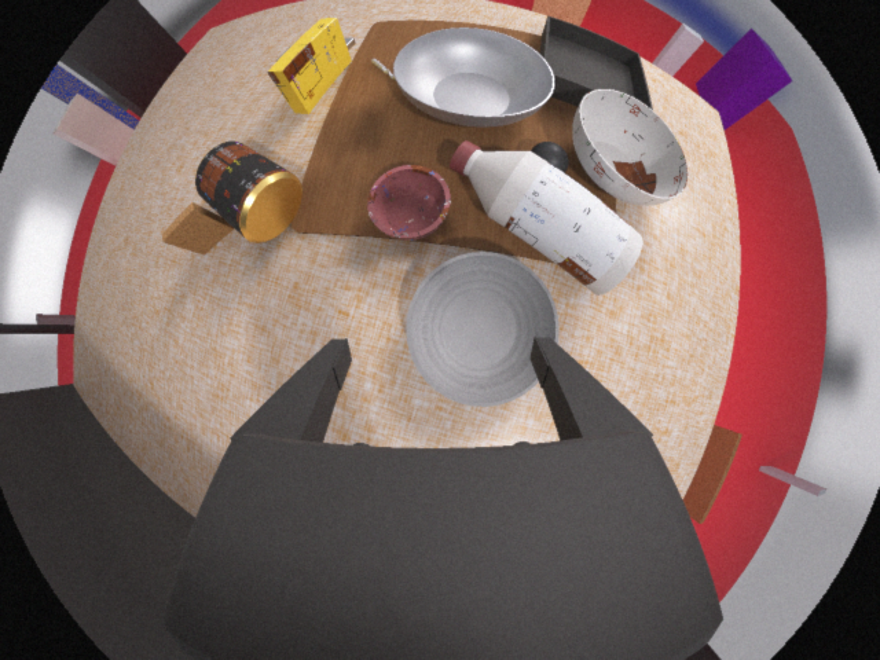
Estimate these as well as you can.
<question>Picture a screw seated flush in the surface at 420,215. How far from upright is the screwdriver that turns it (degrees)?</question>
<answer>Roughly 0 deg</answer>
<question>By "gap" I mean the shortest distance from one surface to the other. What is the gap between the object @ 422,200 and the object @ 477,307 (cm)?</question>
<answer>Roughly 3 centimeters</answer>
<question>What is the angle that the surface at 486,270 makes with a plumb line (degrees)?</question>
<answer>Roughly 38 deg</answer>
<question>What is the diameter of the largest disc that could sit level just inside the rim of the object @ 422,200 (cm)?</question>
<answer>Roughly 6 centimeters</answer>
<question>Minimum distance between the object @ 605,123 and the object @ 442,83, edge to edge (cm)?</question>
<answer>Roughly 3 centimeters</answer>
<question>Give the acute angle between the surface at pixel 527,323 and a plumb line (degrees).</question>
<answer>Roughly 50 deg</answer>
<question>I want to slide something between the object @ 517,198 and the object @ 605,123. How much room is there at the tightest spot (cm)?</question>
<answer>Roughly 3 centimeters</answer>
